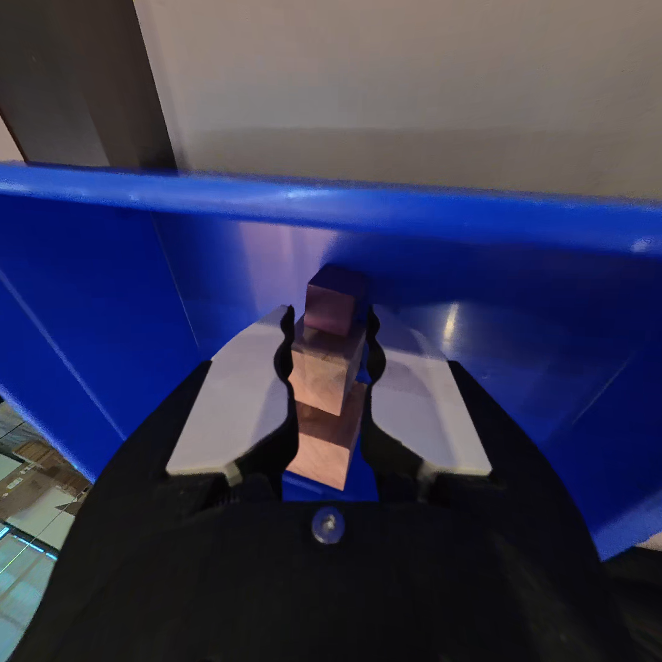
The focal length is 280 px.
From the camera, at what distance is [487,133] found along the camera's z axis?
0.337ft

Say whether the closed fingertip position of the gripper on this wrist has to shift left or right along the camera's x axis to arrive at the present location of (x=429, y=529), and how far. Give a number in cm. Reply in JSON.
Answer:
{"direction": "right", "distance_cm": 1.7}

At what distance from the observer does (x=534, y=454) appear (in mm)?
64

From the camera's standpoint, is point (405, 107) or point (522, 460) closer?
point (522, 460)

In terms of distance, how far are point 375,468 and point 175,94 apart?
177 mm

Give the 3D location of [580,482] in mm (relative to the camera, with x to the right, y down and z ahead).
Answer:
(132, 81, 147)

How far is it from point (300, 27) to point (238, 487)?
6.00 inches

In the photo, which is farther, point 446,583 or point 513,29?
point 513,29

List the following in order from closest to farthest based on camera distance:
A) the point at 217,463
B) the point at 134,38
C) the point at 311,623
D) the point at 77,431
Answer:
the point at 311,623 < the point at 217,463 < the point at 134,38 < the point at 77,431

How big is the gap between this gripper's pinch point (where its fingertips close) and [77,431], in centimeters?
16.2

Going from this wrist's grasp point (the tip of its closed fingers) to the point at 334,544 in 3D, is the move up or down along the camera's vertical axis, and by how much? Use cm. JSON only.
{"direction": "down", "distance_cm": 4.7}

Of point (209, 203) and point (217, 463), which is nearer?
point (209, 203)

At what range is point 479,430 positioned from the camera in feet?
0.228

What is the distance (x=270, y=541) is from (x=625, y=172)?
153mm

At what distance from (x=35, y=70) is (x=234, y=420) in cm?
21.4

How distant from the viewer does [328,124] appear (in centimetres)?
11.7

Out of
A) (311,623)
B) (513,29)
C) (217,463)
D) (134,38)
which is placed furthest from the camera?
(134,38)

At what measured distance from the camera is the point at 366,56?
3.98 inches

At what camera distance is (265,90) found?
117mm

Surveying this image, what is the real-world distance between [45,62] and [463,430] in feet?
0.812

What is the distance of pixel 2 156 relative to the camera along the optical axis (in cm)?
18.3

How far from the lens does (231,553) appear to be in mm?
45

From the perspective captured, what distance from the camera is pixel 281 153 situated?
0.424 ft

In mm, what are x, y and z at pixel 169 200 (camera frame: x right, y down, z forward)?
(-24, -20, 42)

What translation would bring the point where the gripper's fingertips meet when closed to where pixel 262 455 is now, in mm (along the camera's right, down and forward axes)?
(-16, 40, -77)

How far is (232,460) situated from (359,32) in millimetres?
143

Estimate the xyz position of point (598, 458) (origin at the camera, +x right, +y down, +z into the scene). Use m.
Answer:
(0.134, 0.064, 0.140)
